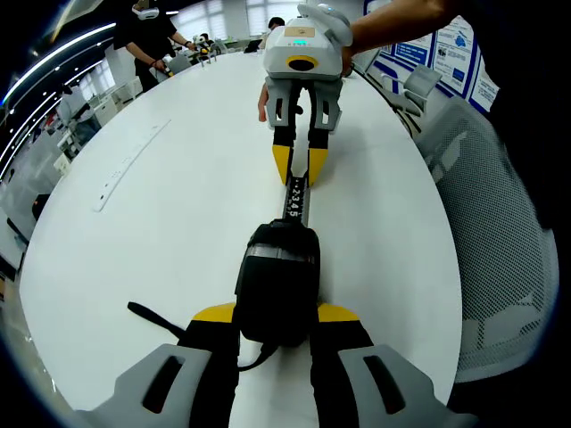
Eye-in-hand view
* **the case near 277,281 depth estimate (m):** 0.088
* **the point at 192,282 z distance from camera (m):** 0.177
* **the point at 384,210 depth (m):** 0.218
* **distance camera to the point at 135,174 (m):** 0.284
